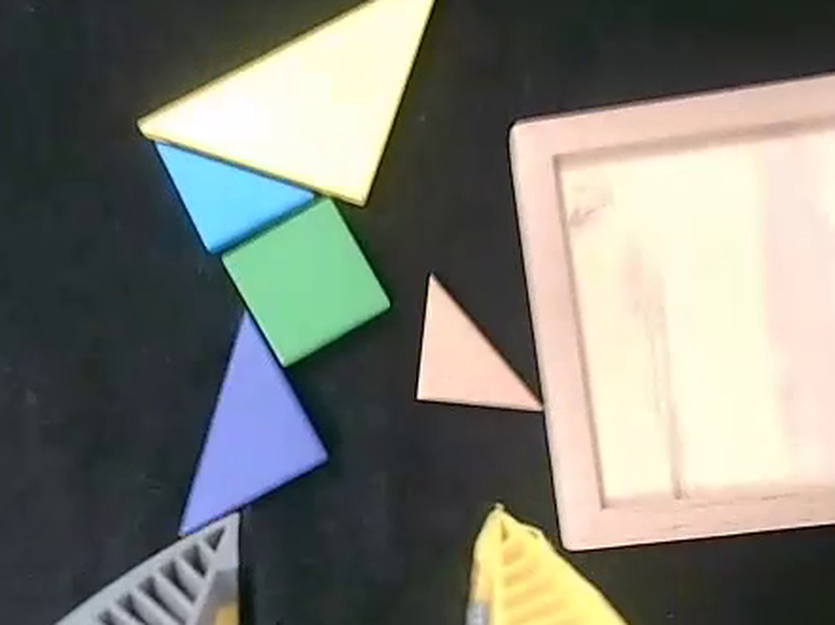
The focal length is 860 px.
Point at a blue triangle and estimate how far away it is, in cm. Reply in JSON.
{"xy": [224, 194], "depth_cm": 24.6}
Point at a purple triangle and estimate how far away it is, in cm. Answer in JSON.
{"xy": [256, 432], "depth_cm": 24.3}
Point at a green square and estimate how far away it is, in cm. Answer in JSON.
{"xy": [305, 279], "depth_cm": 24.3}
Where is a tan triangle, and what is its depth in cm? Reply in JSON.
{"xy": [466, 358], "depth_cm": 24.1}
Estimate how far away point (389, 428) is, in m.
0.249
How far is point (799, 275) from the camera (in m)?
0.238
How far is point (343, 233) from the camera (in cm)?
24.2
